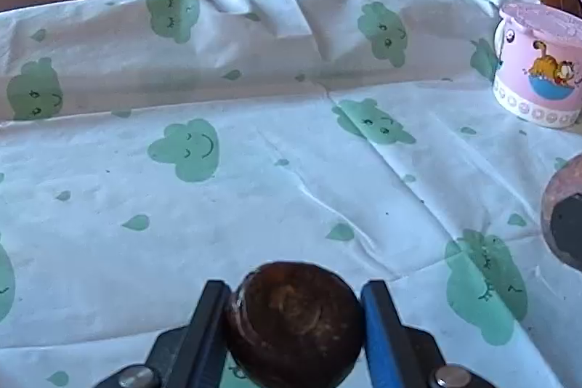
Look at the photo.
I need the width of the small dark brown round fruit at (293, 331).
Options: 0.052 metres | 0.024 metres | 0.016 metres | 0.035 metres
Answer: 0.035 metres
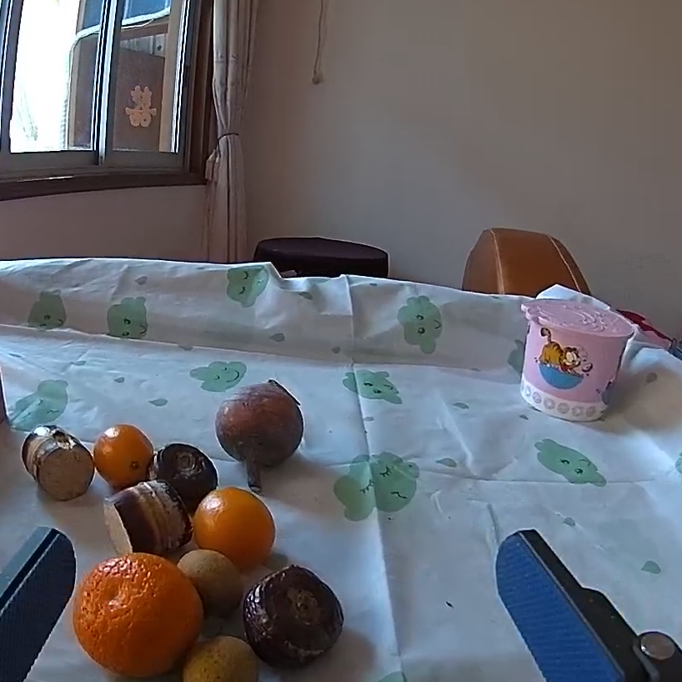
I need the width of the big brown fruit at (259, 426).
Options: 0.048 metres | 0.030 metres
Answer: 0.048 metres
